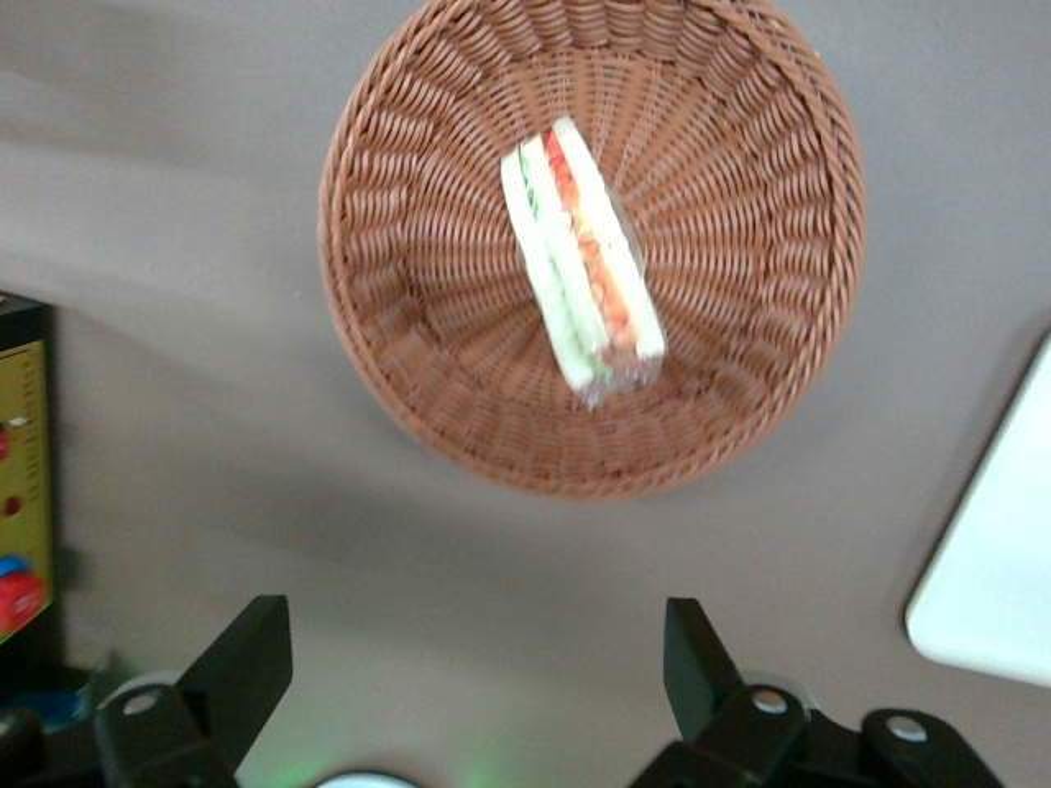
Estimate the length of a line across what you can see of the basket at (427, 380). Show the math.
True size ≈ 29.1 cm
Opposite edges: (322, 249), (862, 249)
Apparent size = 862 - 322 = 540 px
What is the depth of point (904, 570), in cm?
45.2
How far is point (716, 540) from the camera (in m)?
0.46
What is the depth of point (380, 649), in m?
0.52
